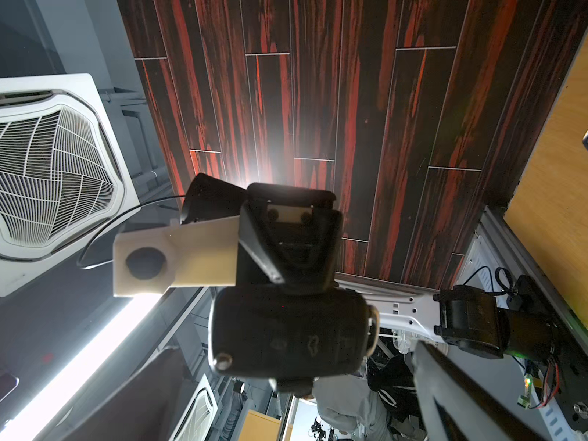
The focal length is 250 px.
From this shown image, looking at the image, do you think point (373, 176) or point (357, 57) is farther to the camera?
point (373, 176)

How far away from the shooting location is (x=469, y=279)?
0.604m

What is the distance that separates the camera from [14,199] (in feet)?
4.597

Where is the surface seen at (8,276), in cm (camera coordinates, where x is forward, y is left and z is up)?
(143.1, 167.4, -30.4)

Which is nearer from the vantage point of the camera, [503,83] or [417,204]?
[503,83]

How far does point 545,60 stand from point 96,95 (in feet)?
7.648

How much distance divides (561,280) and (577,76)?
28.5 cm

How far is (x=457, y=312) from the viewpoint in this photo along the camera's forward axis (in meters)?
0.364

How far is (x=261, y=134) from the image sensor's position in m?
0.672

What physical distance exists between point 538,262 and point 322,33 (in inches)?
22.12

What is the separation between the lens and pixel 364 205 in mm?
680

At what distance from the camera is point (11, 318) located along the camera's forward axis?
70.54 inches

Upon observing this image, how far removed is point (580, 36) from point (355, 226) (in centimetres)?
52.8

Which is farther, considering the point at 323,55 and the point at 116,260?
the point at 323,55

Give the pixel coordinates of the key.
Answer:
[290, 336]

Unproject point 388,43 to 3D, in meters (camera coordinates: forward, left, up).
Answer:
(0.492, -0.190, 0.332)

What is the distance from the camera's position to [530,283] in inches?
16.04

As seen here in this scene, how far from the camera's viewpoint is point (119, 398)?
0.235ft
